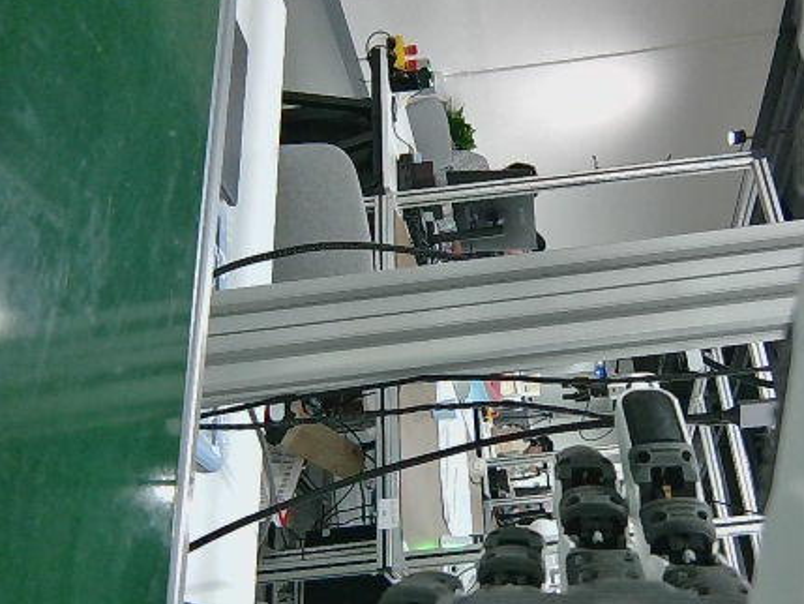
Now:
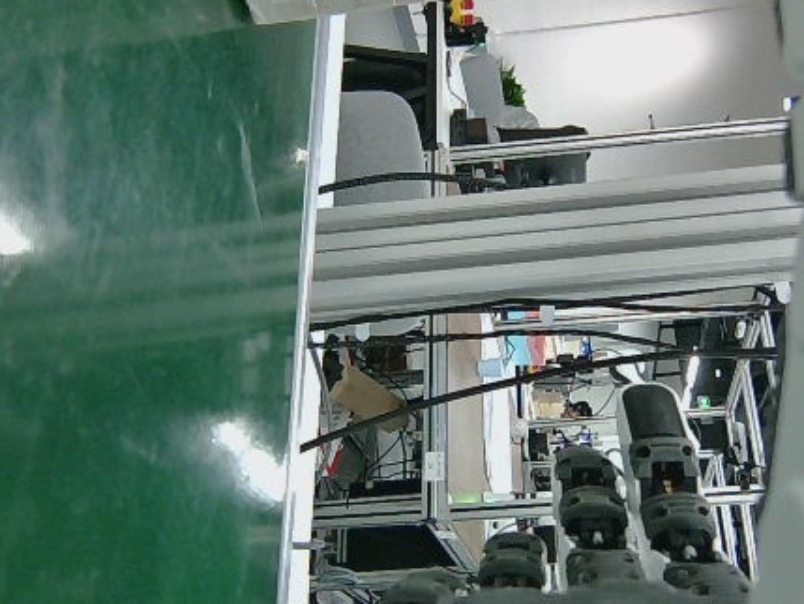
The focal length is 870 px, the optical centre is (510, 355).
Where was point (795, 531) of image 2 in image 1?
on the gripper
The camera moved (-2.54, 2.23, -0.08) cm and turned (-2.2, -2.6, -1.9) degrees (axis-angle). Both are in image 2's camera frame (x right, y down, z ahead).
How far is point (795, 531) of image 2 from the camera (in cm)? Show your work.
In image 1: it moves with the camera, so can't triangulate
Depth ≈ 7.2 cm
